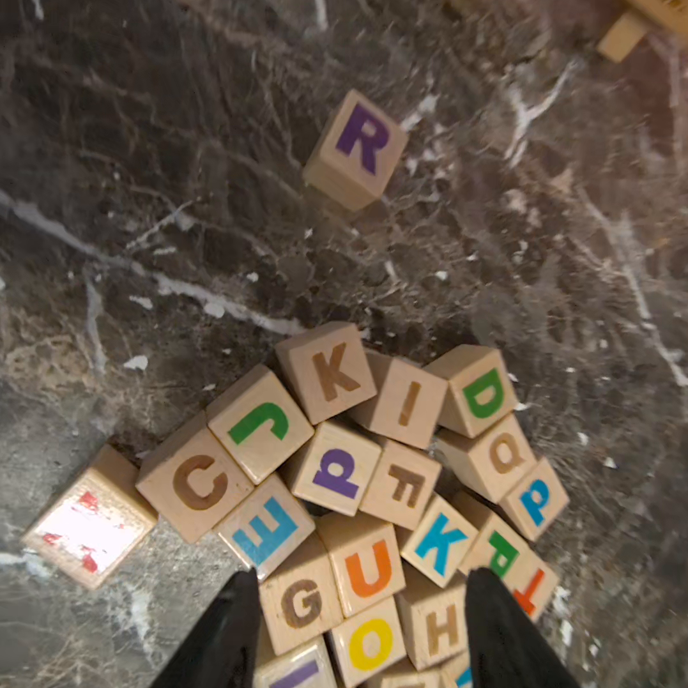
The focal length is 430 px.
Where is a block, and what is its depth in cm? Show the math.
Location: (91, 529)
Endpoints: (64, 491), (129, 551)
Size in pixels = sqrt((129 - 64)^2 + (551 - 491)^2) = 88 px
Actual size: about 2.9 cm
Distance from the camera = focal length * actual size / size in pixels = 430 * 2.9 / 88 = 14.2 cm
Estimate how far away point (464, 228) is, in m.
0.222
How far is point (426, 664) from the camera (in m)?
0.193
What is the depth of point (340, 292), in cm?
20.0
